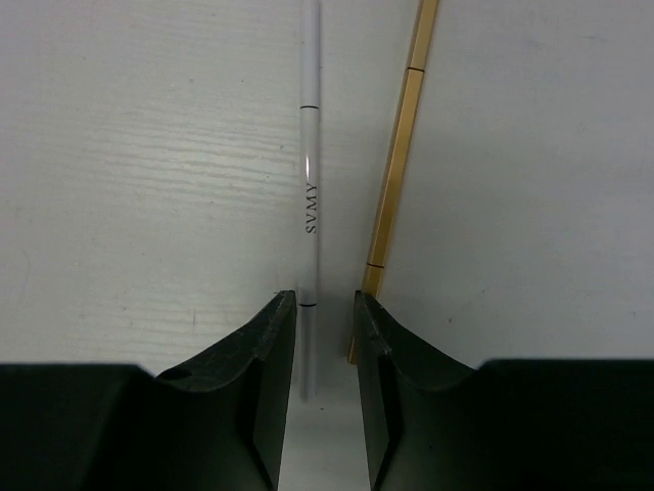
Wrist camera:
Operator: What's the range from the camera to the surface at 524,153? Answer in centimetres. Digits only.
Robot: 15.3
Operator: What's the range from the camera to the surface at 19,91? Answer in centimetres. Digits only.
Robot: 14.8
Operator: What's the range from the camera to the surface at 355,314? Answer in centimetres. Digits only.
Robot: 14.7
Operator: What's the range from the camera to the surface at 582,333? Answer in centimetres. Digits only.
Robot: 16.1
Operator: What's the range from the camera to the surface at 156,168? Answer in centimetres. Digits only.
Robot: 15.2
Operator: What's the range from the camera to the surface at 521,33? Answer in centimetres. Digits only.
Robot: 14.8
